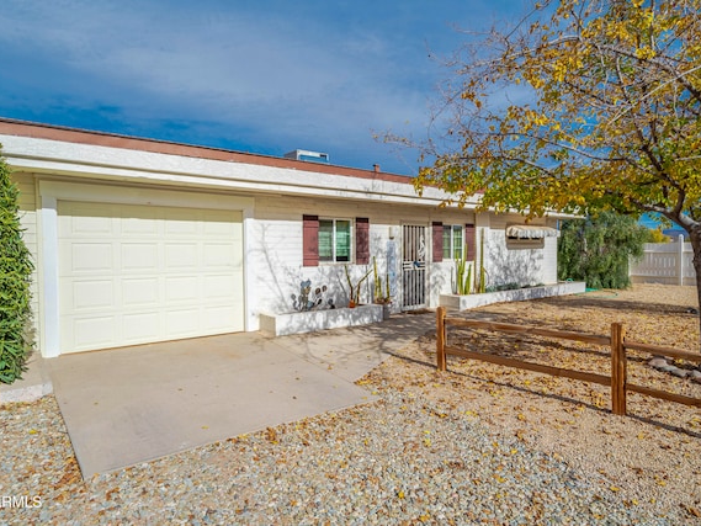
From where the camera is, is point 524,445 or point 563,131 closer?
point 524,445

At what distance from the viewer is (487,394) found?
4.47m

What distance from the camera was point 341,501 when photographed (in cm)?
261

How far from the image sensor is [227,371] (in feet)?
17.1

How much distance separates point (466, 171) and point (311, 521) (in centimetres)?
512

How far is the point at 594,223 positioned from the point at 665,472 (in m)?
13.5

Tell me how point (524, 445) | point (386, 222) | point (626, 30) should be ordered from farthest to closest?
1. point (386, 222)
2. point (626, 30)
3. point (524, 445)

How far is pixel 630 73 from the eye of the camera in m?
4.88

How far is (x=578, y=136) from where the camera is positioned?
5158mm

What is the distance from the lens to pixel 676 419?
3.76m

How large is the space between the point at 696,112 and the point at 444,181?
3015mm

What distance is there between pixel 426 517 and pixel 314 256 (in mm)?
6187

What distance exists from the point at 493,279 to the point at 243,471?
10403 mm

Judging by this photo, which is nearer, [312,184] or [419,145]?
[419,145]

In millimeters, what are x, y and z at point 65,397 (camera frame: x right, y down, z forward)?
(-2967, 1400, 4271)

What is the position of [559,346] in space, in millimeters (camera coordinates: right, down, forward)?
(3245, 1298, 6408)

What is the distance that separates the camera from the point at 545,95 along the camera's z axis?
515 cm

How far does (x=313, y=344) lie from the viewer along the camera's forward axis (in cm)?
664

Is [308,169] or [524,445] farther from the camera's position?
[308,169]

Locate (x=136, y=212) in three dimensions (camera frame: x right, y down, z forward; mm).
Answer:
(-3303, -779, 6319)

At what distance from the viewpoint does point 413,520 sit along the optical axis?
7.96 ft

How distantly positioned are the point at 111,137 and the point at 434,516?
5854 millimetres

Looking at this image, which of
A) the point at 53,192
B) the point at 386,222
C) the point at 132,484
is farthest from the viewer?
the point at 386,222
